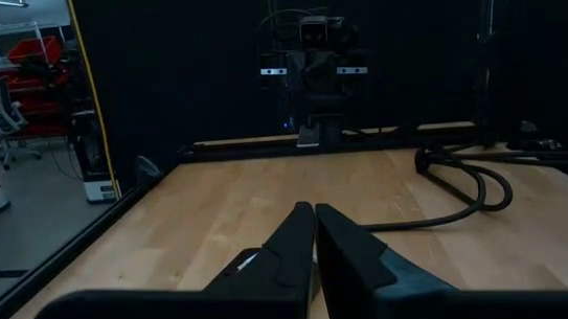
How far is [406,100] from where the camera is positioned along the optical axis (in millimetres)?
1107

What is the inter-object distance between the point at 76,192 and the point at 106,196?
17.60 inches

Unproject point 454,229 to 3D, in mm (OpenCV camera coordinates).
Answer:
(225, 93, 449)

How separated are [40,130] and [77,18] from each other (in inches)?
106.15

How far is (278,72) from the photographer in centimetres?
57.2

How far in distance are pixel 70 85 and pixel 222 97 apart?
1.711 meters

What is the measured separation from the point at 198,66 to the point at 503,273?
3.643 ft

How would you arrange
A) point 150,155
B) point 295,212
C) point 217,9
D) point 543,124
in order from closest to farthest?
point 295,212 → point 543,124 → point 217,9 → point 150,155

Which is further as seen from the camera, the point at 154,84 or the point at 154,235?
the point at 154,84

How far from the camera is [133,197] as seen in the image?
0.626 metres

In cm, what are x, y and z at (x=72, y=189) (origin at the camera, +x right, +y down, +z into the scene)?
(-190.3, 27.3, 300.3)

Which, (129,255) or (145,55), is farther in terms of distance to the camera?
(145,55)

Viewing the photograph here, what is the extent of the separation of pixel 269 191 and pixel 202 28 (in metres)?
0.794

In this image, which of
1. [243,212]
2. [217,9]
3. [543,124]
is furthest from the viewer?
[217,9]

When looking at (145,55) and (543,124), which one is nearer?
(543,124)

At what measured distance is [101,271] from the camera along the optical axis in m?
0.437

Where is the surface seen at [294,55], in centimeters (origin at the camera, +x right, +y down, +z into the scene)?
(1.7, -17.3, 56.5)

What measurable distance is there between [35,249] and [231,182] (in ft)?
6.964

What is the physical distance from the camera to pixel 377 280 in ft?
0.197

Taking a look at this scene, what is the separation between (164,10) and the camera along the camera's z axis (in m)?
1.180

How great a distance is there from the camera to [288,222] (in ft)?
0.295

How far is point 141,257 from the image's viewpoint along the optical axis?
1.506ft

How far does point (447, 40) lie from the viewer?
103.6 cm
